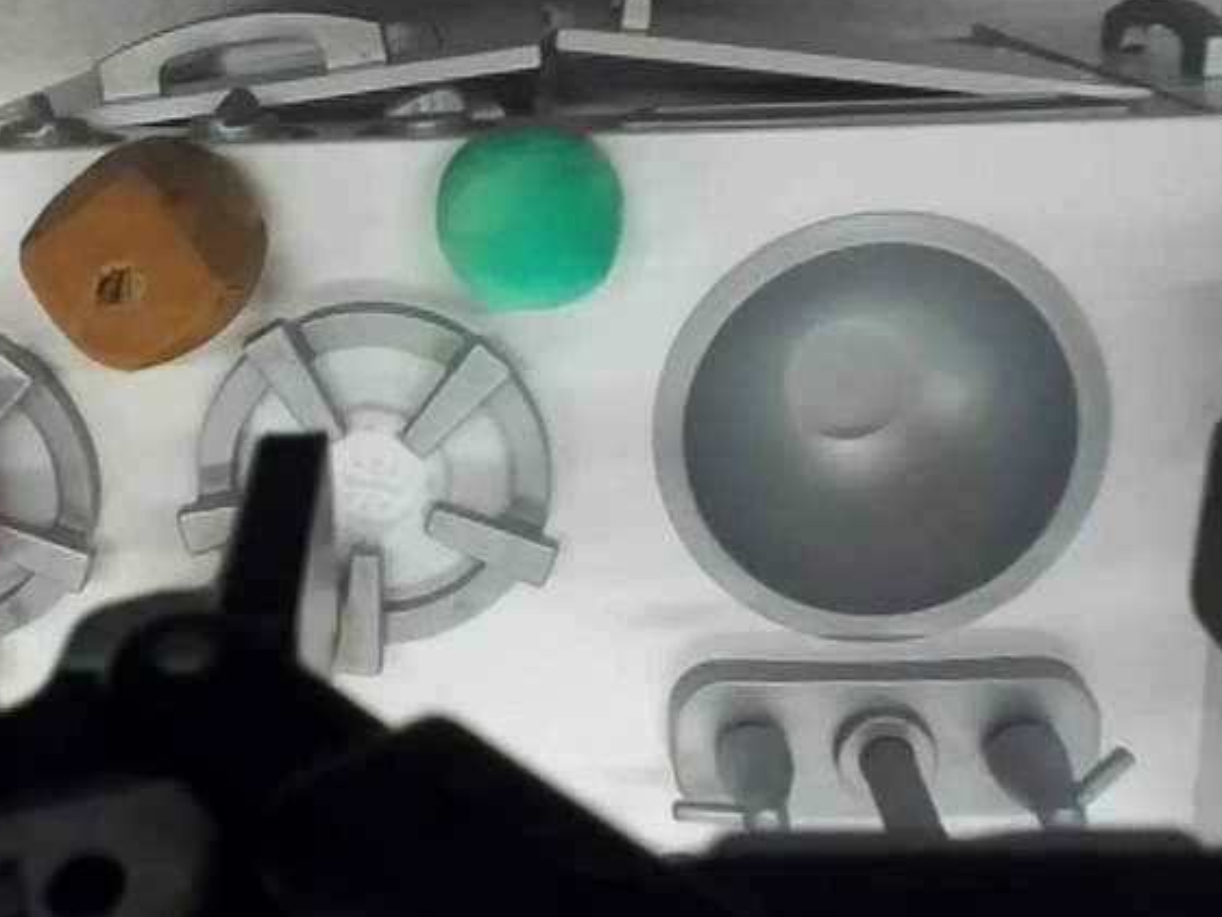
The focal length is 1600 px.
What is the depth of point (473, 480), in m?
0.593
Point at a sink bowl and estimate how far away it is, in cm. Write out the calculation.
Pixel: (881, 408)
Edges: (654, 425), (1107, 425)
Apparent span = 1107 - 654 = 453 px
Physical span ≈ 15.8 cm
Depth = focal length × physical span / apparent span = 1600 × 15.8 / 453 = 55.8 cm
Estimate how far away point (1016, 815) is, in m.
0.562
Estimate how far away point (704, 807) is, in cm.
59.3
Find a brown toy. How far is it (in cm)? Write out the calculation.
Pixel: (144, 245)
Edges: (59, 328), (239, 177)
Apparent span = √((239 - 59)² + (328 - 177)²) = 235 px
Physical span ≈ 8.1 cm
Depth = focal length × physical span / apparent span = 1600 × 8.1 / 235 = 55.1 cm
